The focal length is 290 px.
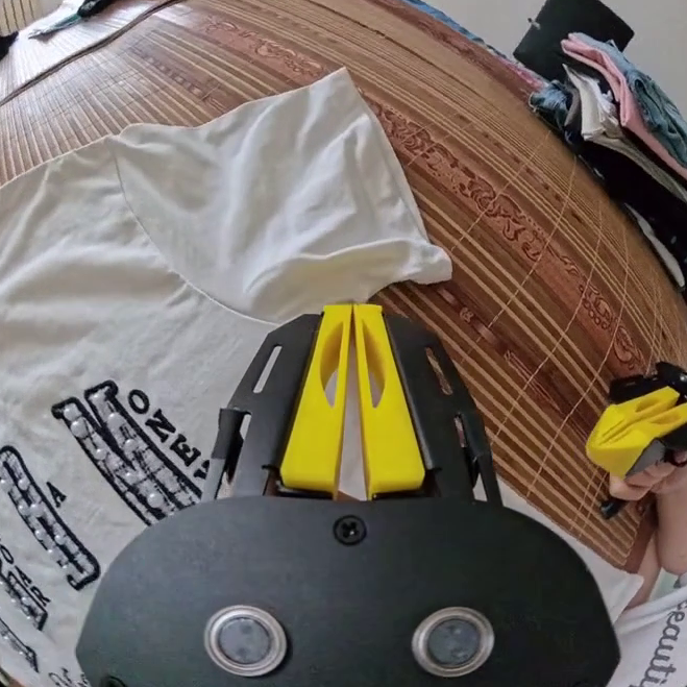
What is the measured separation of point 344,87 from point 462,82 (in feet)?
1.34

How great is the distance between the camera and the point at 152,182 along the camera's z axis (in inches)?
10.68

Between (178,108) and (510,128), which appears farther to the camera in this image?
(510,128)

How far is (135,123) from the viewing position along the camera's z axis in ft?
0.93

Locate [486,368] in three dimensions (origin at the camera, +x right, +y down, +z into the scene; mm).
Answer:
(151, 29, 293)

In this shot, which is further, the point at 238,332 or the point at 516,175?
the point at 516,175

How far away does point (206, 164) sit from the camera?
293 mm

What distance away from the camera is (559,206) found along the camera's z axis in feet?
1.41

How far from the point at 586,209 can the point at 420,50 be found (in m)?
0.57

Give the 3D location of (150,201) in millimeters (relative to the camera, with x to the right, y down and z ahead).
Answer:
(-221, -154, 267)

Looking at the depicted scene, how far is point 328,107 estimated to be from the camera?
323 millimetres

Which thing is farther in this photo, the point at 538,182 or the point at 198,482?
the point at 538,182

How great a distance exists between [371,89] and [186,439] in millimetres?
566

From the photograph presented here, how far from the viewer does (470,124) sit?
42.6 cm

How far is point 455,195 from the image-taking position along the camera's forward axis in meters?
0.35

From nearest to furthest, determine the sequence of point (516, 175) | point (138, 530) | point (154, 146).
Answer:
point (138, 530) → point (154, 146) → point (516, 175)

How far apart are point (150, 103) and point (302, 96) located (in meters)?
0.24

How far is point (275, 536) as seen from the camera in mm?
50

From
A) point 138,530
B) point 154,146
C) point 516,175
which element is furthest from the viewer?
point 516,175

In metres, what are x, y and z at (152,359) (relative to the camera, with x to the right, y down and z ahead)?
(-0.173, 0.018, 0.237)

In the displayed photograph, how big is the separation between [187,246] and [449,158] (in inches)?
15.35

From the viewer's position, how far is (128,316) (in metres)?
0.24

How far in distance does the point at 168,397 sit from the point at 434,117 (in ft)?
1.85
